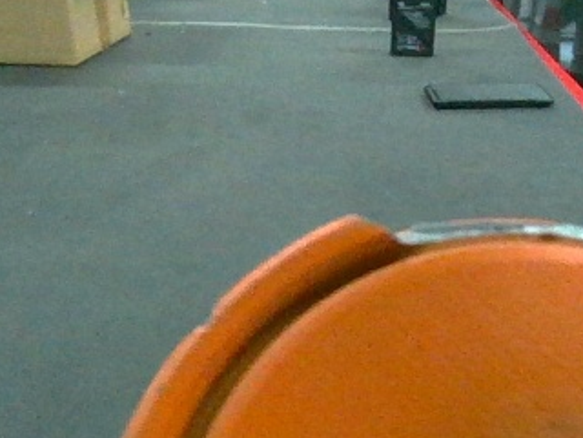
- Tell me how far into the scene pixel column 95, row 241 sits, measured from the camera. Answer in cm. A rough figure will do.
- 65 cm
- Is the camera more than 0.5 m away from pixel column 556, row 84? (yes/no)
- yes
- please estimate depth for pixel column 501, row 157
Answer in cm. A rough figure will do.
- 85 cm
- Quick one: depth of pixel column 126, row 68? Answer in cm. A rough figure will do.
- 119 cm
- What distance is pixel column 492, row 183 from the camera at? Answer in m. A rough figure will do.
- 0.78 m
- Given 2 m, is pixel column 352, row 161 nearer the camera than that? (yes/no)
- yes
